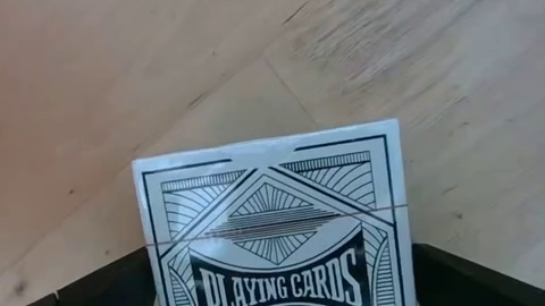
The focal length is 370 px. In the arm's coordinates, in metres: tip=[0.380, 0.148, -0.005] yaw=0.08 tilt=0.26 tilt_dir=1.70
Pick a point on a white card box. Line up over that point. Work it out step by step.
White card box: at (282, 268)
Going straight down, the gripper lands at: (282, 257)
Gap right in the image ≈ -0.002 m
Gap up in the image ≈ 0.003 m
Image right, in the arm's axes = (cos(yaw), sin(yaw)) = (cos(0.08), sin(0.08)) = (0.997, 0.080)
Image up, in the arm's axes = (-sin(yaw), cos(yaw)) = (-0.080, 0.997)
Move = gap right × image right + gap up × image up = -0.002 × (0.997, 0.080) + 0.003 × (-0.080, 0.997) = (-0.002, 0.003) m
Target = tip + move = (0.380, 0.148) + (-0.002, 0.003) = (0.378, 0.151) m
Distance to move = √((-0.002)² + 0.003²) = 0.004 m
Lined up before moving (within 0.02 m)? 0.004 < 0.02, so yes
